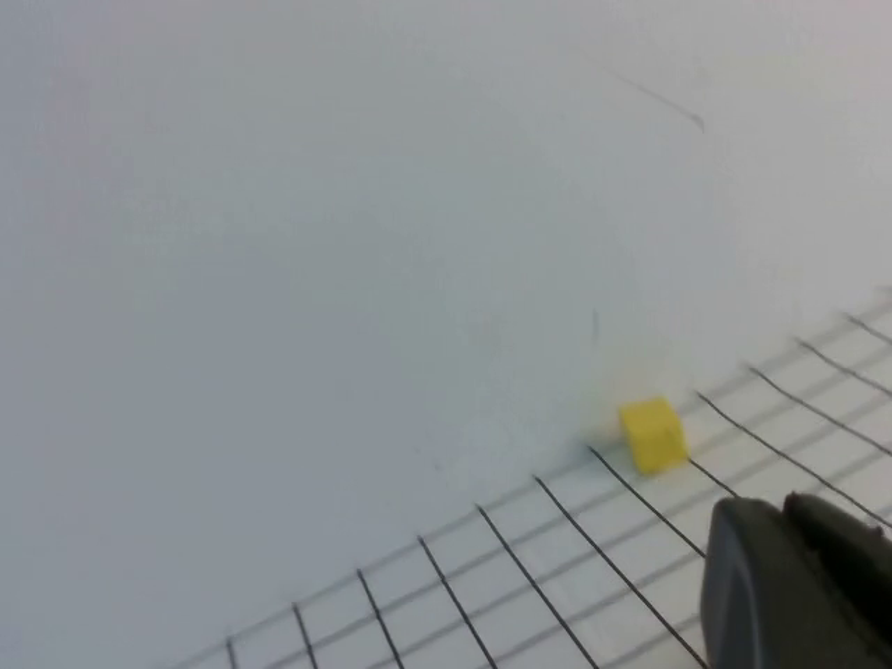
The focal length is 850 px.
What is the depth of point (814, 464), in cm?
58.2
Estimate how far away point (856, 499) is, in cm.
54.4
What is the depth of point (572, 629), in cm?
52.2
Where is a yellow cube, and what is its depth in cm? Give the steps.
Position in the image: (651, 424)
Opposite edges: (644, 401), (666, 467)
Size in pixels = √((666 - 644)² + (467 - 401)²) = 70 px
True size ≈ 5.1 cm
Depth = focal length · true size / size in pixels = 850 · 5.1 / 70 = 61.9 cm
